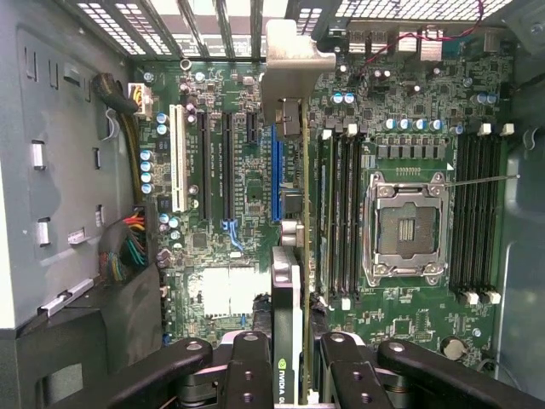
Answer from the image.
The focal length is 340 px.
As the crow flies, the green motherboard at pixel <231, 290> to point <477, 257> is 22.4 cm.
Comparing how far the square silver socket at pixel <406, 228> and point <137, 350> are from the camera, the nearer is point <137, 350>.
The depth of the green motherboard at pixel <231, 290> is 29.5 cm.
Of point <357, 156> and point <248, 25>, the camera is farther from point <357, 156>.
Measured from the camera, point <498, 104> is 29.1 cm away.
The square silver socket at pixel <406, 228> lies at a distance from point <357, 156> of about 7.9 cm.
The direct distance between point <248, 25> and point <137, 350> works out to 22.4 cm.
The photo places point <511, 304> at a depth of 29.7 cm.
